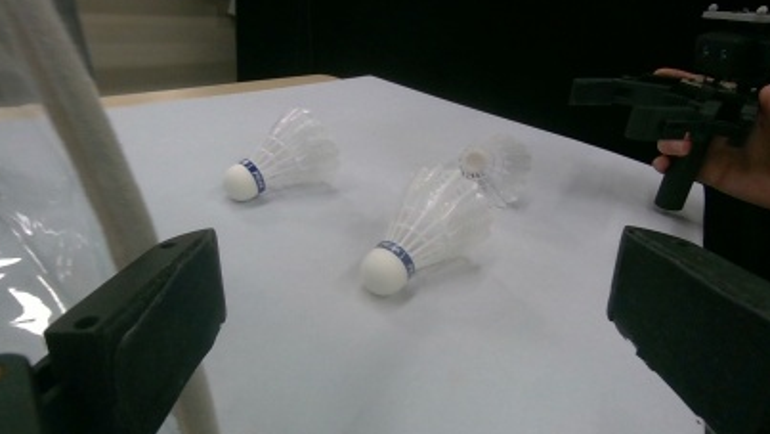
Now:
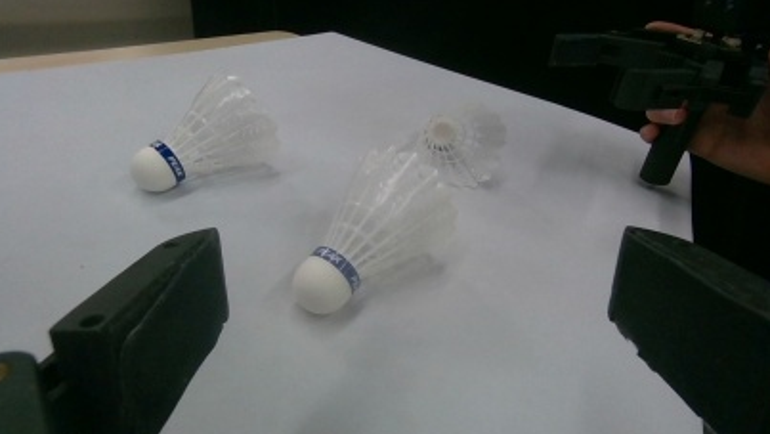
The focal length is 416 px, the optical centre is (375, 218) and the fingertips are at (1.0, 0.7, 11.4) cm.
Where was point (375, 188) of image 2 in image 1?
[426, 196]
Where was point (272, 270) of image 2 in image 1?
[340, 261]
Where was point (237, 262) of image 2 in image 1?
[311, 256]
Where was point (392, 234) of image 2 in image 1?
[440, 233]
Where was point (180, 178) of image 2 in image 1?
[261, 190]
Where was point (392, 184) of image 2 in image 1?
[440, 193]
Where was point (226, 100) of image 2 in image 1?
[300, 127]
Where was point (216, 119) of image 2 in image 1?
[292, 143]
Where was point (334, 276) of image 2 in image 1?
[395, 263]
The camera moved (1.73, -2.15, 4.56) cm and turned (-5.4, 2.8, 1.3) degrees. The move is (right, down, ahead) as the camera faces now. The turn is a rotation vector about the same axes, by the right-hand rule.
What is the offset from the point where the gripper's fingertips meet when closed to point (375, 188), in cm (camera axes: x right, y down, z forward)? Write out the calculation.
Match in image 1: (426, 196)
Lens distortion: small
Without the rotation = (426, 196) rotated by (5.4, -2.8, -1.3) degrees = (405, 156)
Parallax in y = 156 − 188 = -32 px
Pixels from centre = 156 − 218 = -62 px
Depth = (focal length × move down − pixels from centre × move ahead) ÷ parallax = (416 × (-2.15) − (-62) × 4.56) ÷ (-32) = (-894.4 − (-282.72)) ÷ (-32) = -611.68 ÷ (-32) = 19.1 cm
Right of the camera = (x − centre x) × depth ÷ focal length = (375 − 375) × 19.1 ÷ 416 = 0.0 cm
Down from the camera = (y − centre y) × depth ÷ focal length = (188 − 218) × 19.1 ÷ 416 = -1.4 cm
Offset = (right, down, depth) − fingertips = (0.0, -1.4, 19.1) − (1.0, 0.7, 11.4) = (-1.0, -2.1, 7.7) cm
Between the fingers? no
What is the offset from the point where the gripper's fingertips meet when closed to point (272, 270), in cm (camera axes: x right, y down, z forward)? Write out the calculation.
Match in image 1: (340, 261)
Lens distortion: small
Without the rotation = (340, 261) rotated by (5.4, -2.8, -1.3) degrees = (320, 223)
Parallax in x = 320 − 272 = 48 px
Pixels from centre = 320 − 375 = -55 px
Depth = (focal length × move right − pixels from centre × move ahead) ÷ parallax = (416 × 1.73 − (-55) × 4.56) ÷ 48 = (719.68 − (-250.8)) ÷ 48 = 970.48 ÷ 48 = 20.2 cm
Right of the camera = (x − centre x) × depth ÷ focal length = (272 − 375) × 20.2 ÷ 416 = -5.0 cm
Down from the camera = (y − centre y) × depth ÷ focal length = (270 − 218) × 20.2 ÷ 416 = 2.5 cm
Offset = (right, down, depth) − fingertips = (-5.0, 2.5, 20.2) − (1.0, 0.7, 11.4) = (-6.0, 1.8, 8.8) cm
Between the fingers? no
